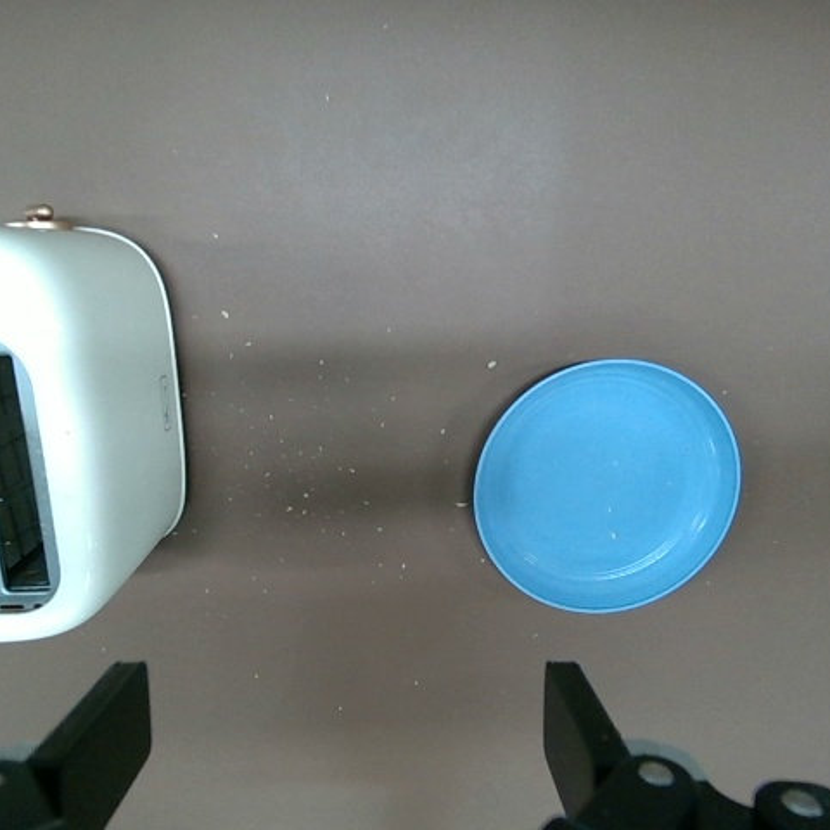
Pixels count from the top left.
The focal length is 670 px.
Operator: Seen from the wrist camera, should the robot steer its gripper left or right to retreat from the toaster?
Robot: right
Operator: Which direction of camera yaw, right or left, would bring the toaster closer to the middle of the image?
Robot: left
